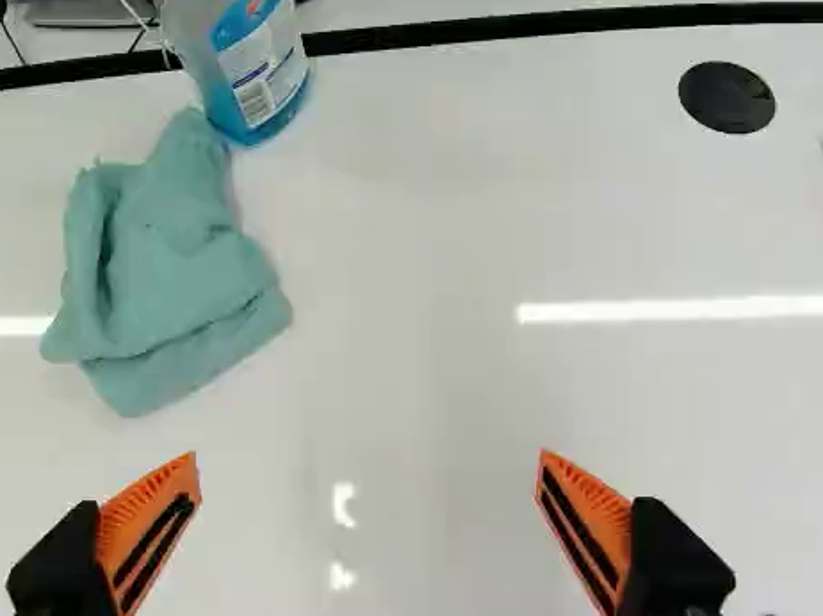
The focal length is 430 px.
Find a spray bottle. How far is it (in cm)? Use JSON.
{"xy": [243, 36], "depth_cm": 33.4}
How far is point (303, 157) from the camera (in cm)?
41.6
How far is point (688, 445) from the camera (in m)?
0.316
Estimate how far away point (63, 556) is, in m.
0.110
